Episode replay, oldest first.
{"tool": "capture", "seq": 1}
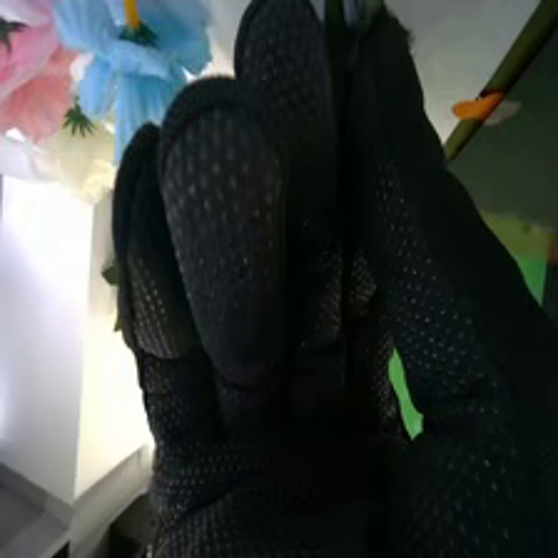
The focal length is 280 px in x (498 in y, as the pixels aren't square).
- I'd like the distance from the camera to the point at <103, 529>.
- 3.15 metres
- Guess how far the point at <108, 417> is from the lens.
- 3.05 metres
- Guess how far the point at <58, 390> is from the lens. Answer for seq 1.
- 2.71 metres
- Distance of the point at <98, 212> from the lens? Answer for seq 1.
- 2.68 metres
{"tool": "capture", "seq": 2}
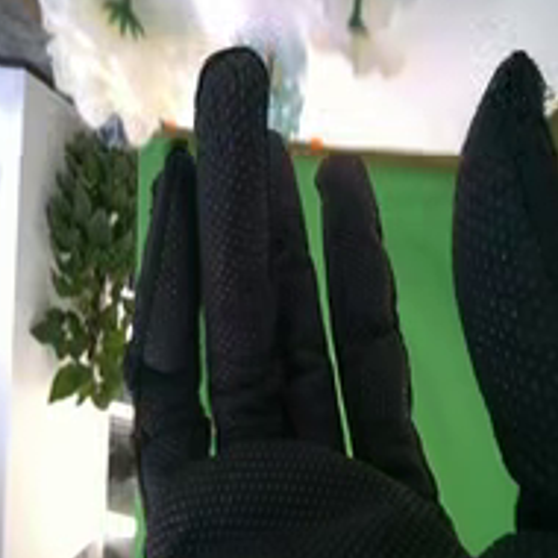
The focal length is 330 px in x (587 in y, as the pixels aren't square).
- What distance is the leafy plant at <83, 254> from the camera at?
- 2.72 metres
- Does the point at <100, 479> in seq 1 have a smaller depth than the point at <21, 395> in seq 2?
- Nope
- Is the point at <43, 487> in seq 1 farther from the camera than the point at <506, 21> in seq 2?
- Yep
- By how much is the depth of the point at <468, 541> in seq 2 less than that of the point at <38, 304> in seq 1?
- 1.61 metres
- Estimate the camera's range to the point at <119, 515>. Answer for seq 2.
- 3.76 metres
